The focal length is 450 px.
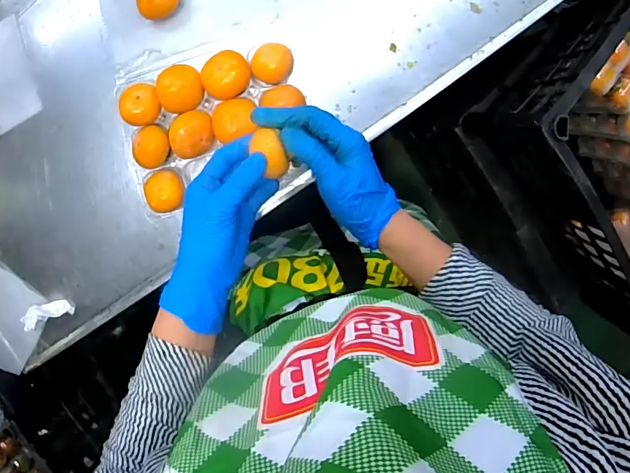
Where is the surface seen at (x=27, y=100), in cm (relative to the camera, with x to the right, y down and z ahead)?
(-38.7, -17.9, 49.7)

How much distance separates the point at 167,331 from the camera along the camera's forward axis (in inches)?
14.37

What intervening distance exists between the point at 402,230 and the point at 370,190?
1.84 inches

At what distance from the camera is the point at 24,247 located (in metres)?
0.545

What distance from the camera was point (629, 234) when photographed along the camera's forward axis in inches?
23.40

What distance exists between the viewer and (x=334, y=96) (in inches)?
19.94

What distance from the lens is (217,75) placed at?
457mm

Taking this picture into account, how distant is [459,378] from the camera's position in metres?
0.226

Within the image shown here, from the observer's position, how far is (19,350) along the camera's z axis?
578 mm

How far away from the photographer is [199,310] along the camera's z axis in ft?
1.224

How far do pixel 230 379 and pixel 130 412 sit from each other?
0.119 m

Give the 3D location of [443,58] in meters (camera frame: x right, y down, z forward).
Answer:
(0.163, -0.210, 0.503)

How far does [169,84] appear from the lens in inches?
17.99

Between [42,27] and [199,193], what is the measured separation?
14.55 inches

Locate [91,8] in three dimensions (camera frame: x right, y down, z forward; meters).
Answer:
(-0.281, -0.290, 0.469)

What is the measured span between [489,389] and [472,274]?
0.543 ft
